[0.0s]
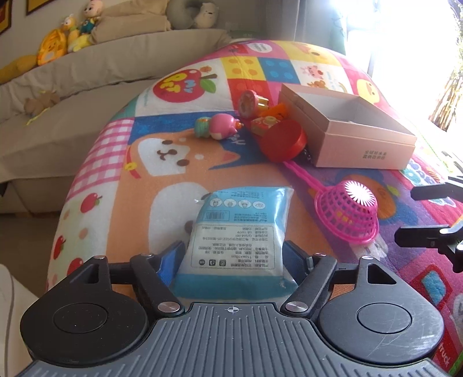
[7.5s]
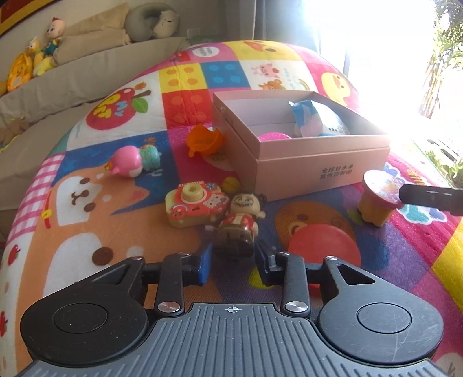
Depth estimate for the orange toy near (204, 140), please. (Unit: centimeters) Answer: 29 cm
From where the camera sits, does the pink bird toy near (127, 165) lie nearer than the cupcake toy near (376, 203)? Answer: No
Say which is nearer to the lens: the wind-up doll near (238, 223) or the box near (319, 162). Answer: The wind-up doll
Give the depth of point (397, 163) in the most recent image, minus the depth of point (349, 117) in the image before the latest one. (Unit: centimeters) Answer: -13 cm
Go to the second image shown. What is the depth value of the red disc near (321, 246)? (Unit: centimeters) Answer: 16 cm
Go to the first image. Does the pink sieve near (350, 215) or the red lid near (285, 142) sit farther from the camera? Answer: The red lid
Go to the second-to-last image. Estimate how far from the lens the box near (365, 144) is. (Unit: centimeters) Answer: 25 cm
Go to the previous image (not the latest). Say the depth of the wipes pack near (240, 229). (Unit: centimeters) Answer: 13 cm
